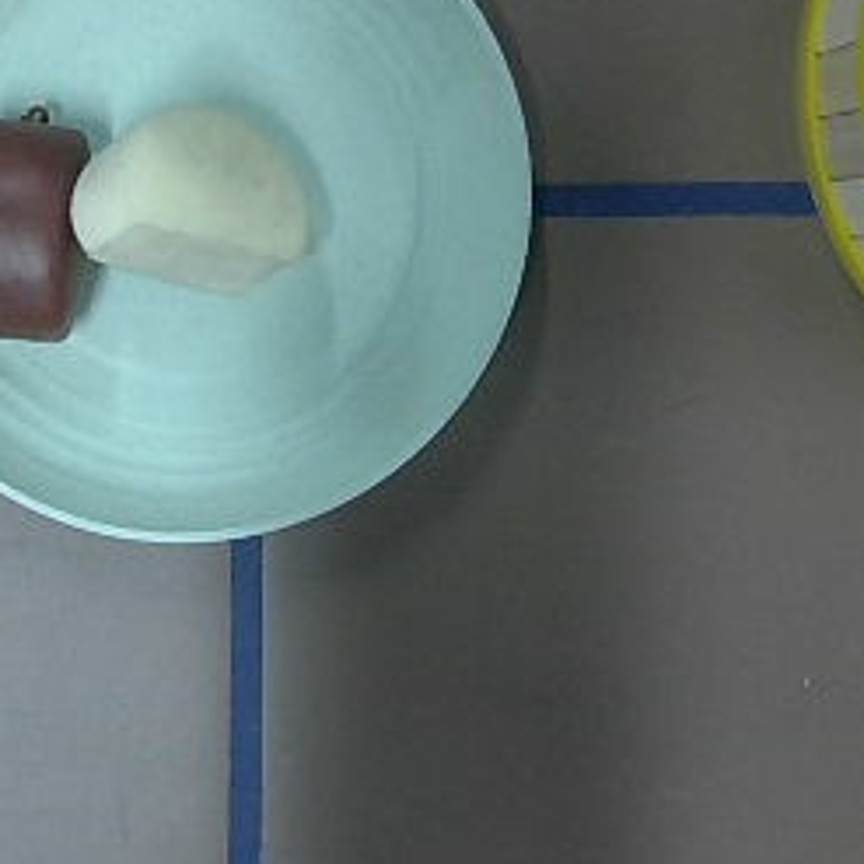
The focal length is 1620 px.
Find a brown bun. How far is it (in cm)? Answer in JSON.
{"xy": [19, 229], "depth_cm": 44.9}
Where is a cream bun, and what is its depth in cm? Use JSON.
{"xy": [201, 208], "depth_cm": 43.4}
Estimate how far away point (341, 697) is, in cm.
49.5
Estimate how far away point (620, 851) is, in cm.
49.7
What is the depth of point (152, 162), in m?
0.43
